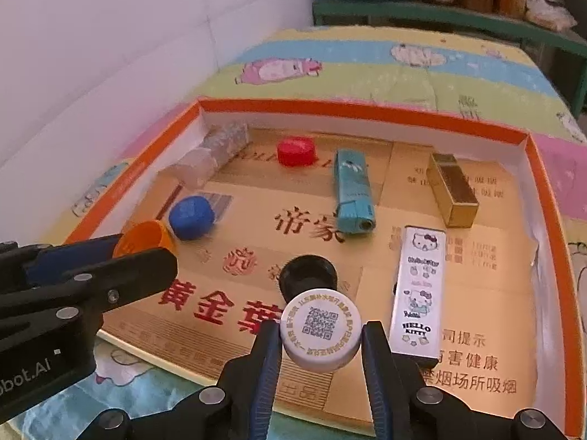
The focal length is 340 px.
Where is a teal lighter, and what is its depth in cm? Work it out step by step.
Pixel: (350, 166)
Opposite edges: (335, 191), (370, 190)
Apparent size = sqrt((370 - 335)^2 + (191 - 190)^2) = 35 px
Physical size: about 2.2 cm
Distance from the camera = focal length * physical size / apparent size = 340 * 2.2 / 35 = 21.4 cm
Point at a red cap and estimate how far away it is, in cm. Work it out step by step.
Pixel: (295, 151)
Opposite edges: (276, 151), (315, 151)
Apparent size = 315 - 276 = 39 px
Physical size: about 3.0 cm
Distance from the camera = focal length * physical size / apparent size = 340 * 3.0 / 39 = 26.2 cm
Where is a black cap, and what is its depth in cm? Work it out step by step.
Pixel: (304, 273)
Opposite edges: (279, 283), (334, 268)
Apparent size = sqrt((334 - 279)^2 + (283 - 268)^2) = 57 px
Physical size: about 3.0 cm
Distance from the camera = focal length * physical size / apparent size = 340 * 3.0 / 57 = 17.9 cm
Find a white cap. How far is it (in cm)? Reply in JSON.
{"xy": [319, 323], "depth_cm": 12.0}
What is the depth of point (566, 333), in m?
0.13
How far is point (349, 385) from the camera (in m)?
0.15
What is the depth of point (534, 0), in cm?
63.5
